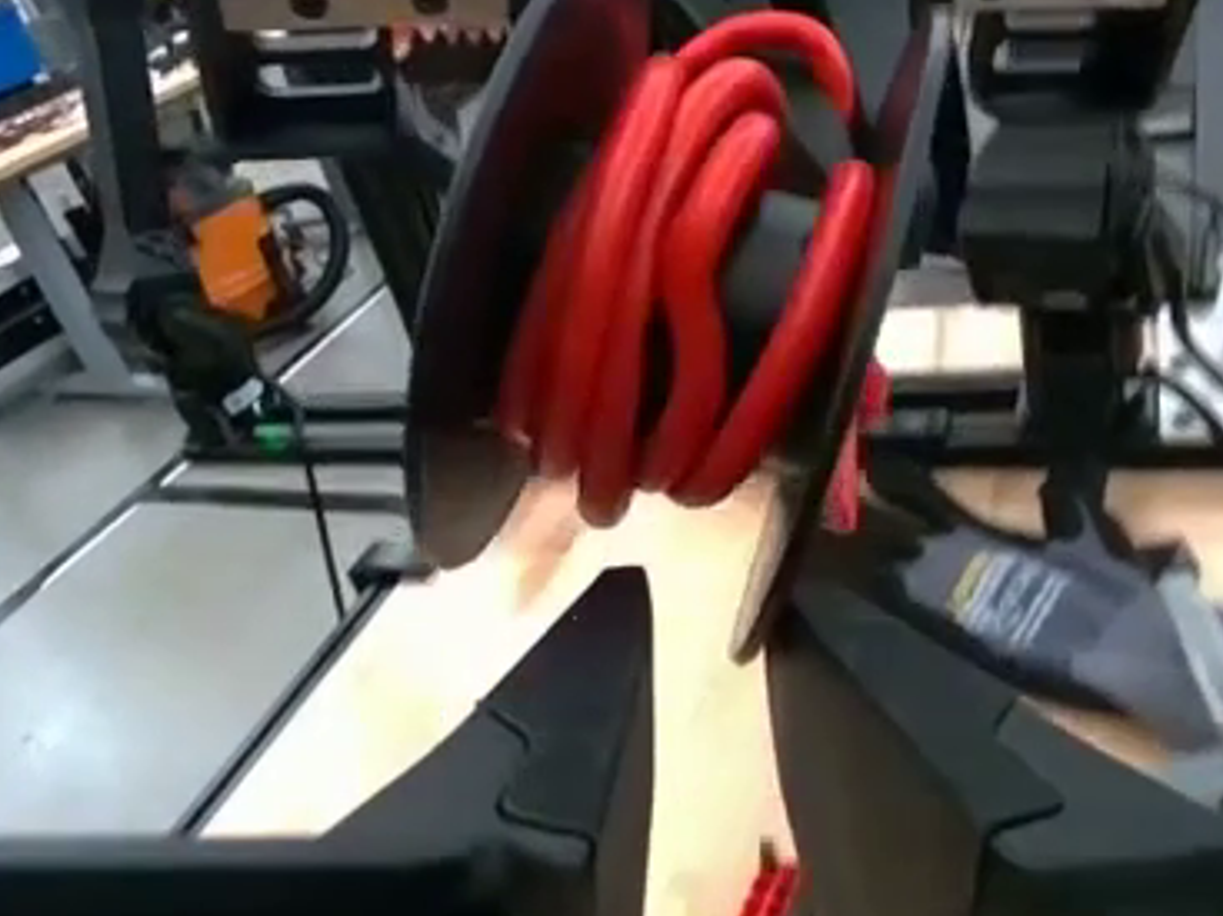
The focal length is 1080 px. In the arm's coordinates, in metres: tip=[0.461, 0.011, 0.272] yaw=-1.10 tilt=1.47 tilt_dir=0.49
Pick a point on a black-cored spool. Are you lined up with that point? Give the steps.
Black-cored spool: at (581, 31)
Where the gripper would land if lowered vertically: (699, 616)
Gap right in the image ~ 0.002 m
Gap up in the image ~ 0.017 m
Image right, in the arm's axes = (cos(yaw), sin(yaw)) = (cos(-1.10), sin(-1.10)) = (0.454, -0.891)
Image up, in the arm's axes = (-sin(yaw), cos(yaw)) = (0.891, 0.454)
Move = gap right * image right + gap up * image up = 0.002 * (0.454, -0.891) + 0.017 * (0.891, 0.454) = (0.016, 0.006) m
Goal = tip + move = (0.461, 0.011) + (0.016, 0.006) = (0.477, 0.017) m
Length of the move = sqrt(0.016**2 + 0.006**2) = 0.017 m
Lined up (within 0.02 m)? 0.017 < 0.02, so yes
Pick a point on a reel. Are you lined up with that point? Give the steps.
Reel: at (758, 338)
Where the gripper would land if lowered vertically: (699, 616)
Gap right in the image ~ 0.011 m
Gap up in the image ~ 0.004 m
Image right, in the arm's axes = (cos(yaw), sin(yaw)) = (cos(-1.10), sin(-1.10)) = (0.454, -0.891)
Image up, in the arm's axes = (-sin(yaw), cos(yaw)) = (0.891, 0.454)
Move = gap right * image right + gap up * image up = 0.011 * (0.454, -0.891) + 0.004 * (0.891, 0.454) = (0.009, -0.008) m
Goal = tip + move = (0.461, 0.011) + (0.009, -0.008) = (0.470, 0.003) m
Length of the move = sqrt(0.009**2 + (-0.008)**2) = 0.012 m
Lined up (within 0.02 m)? 0.012 < 0.02, so yes
